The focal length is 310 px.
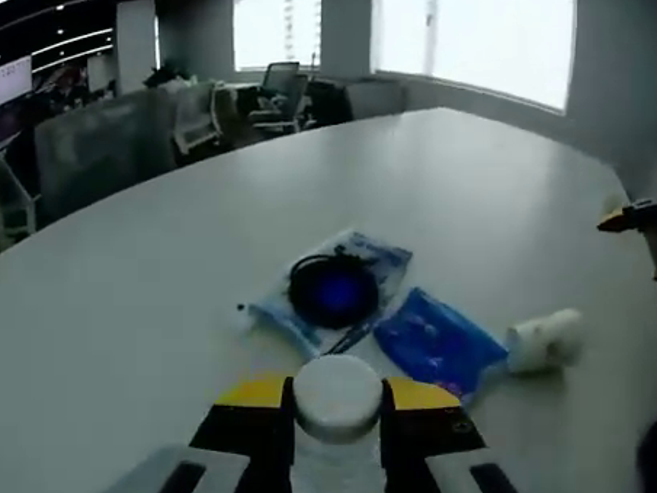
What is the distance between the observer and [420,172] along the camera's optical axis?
684 mm

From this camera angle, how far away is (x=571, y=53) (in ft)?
3.849

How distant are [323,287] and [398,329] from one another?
0.109m

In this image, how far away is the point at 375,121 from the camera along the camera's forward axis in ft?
3.513

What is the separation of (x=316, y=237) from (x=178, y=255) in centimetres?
23.6

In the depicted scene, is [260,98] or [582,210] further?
[260,98]

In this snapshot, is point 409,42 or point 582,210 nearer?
point 582,210

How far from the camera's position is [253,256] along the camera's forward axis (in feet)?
1.521

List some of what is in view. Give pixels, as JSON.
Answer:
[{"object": "clear water bottle", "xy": [336, 425]}]

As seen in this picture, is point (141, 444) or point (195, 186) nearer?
point (141, 444)

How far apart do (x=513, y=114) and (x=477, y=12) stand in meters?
0.800

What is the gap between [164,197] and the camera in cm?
66.3

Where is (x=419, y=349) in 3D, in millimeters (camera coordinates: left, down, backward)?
(-93, 109, -302)

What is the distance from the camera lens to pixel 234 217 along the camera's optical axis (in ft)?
1.846

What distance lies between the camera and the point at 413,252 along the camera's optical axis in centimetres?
45.0

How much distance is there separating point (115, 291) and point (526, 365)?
22.59 inches

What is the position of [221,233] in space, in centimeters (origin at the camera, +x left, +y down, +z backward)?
(18.8, -2.2, -52.2)

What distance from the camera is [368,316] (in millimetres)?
352
